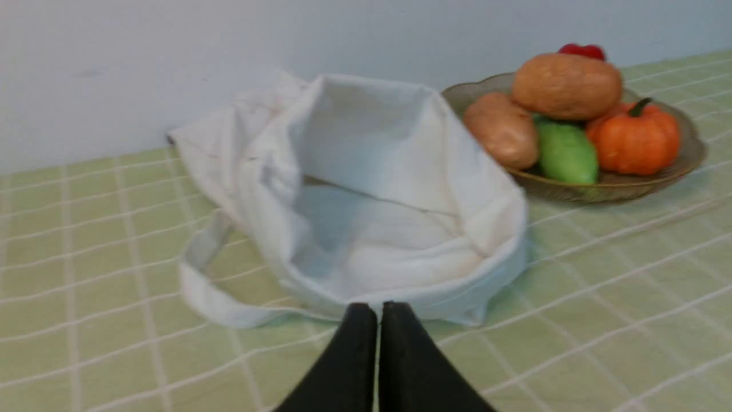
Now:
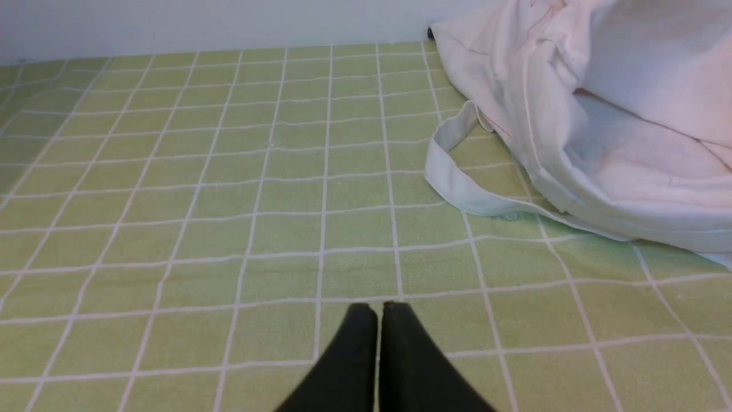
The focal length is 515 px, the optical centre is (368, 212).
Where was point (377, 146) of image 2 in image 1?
[128, 273]
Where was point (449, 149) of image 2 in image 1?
[206, 262]
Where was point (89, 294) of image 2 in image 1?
out of view
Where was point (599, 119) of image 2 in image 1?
[341, 205]
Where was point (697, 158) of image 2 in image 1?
[422, 226]
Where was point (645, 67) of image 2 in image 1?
[366, 156]
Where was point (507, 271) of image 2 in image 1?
[278, 381]
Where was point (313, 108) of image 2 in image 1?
[48, 242]
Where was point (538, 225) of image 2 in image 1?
[304, 324]
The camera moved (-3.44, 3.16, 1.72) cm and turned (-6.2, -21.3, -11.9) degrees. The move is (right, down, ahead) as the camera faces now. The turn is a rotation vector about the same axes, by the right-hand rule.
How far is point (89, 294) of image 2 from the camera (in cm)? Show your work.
In image 1: out of view, so can't triangulate
Depth by eye ≈ 30.5 cm
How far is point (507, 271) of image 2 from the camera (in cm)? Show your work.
In image 1: (278, 381)
Lens distortion: small
Corrected for the turn = (278, 381) rotated by (6.2, 21.3, 11.9) degrees = (444, 319)
Shift in x = 444 − 507 = -63 px
Pixels from centre = 444 − 368 = 76 px
Depth = (focal length × move right − pixels from centre × move ahead) ÷ shift = (515 × (-3.44) − 76 × 1.72) ÷ (-63) = (-1771.6 − 130.72) ÷ (-63) = -1902.32 ÷ (-63) = 30.2 cm
